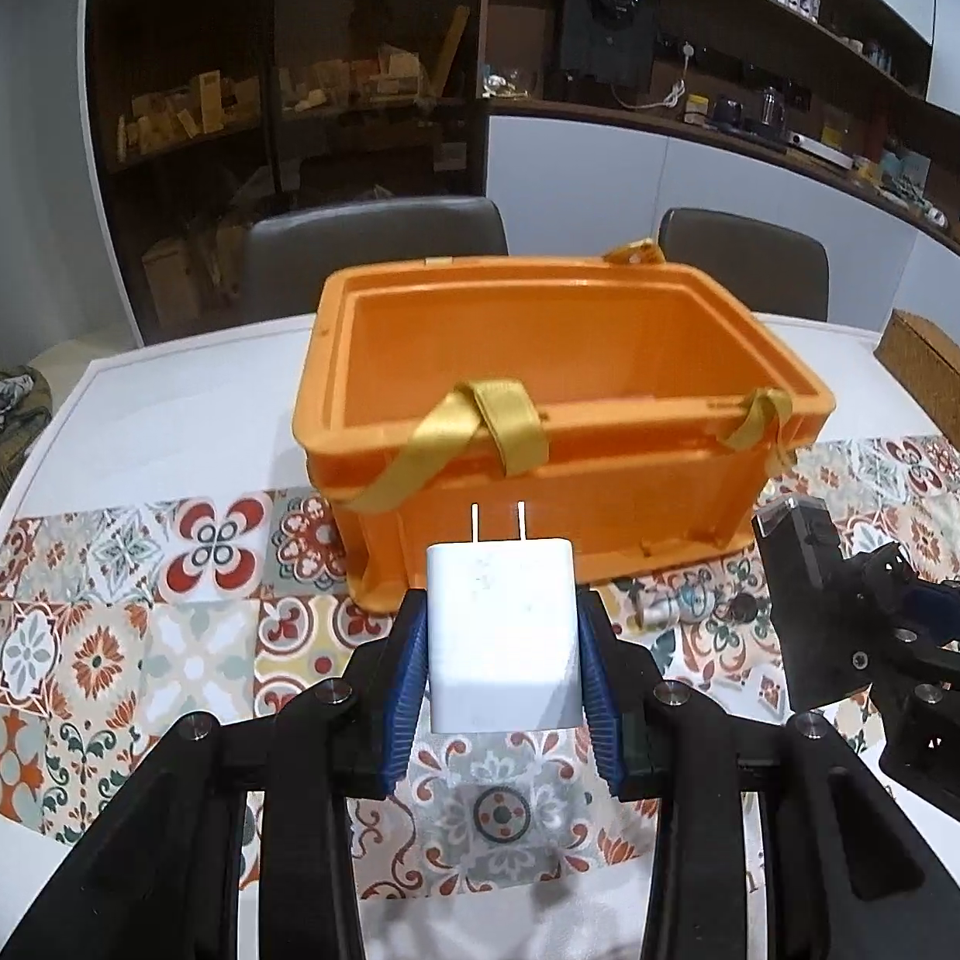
- If the orange crate located at (638,364) were shoved to the right across the picture, would it head toward the middle or the edge?
A. the middle B. the edge
- B
- For a grab at the centre of this view, which way would the grab be too far relative to the orange crate located at (638,364), right or left?
A. right B. left
- B
